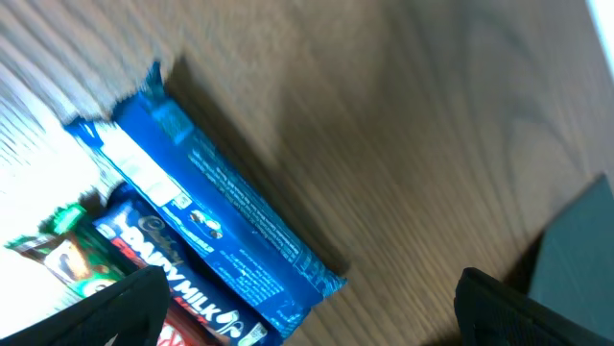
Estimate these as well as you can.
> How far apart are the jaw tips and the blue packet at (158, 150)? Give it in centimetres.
9.4cm
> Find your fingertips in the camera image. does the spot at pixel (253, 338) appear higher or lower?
lower
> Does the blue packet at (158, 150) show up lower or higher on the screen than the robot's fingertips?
higher
